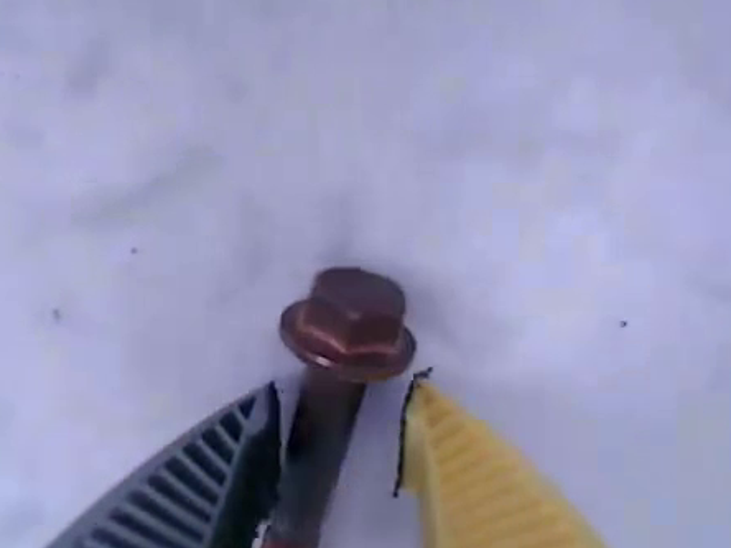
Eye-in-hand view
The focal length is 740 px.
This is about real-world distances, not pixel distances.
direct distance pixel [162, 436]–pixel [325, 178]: 5.4 cm
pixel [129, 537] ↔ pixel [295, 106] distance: 6.5 cm
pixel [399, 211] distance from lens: 12.1 cm
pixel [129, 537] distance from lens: 9.0 cm
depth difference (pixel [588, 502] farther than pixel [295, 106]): 3.0 cm
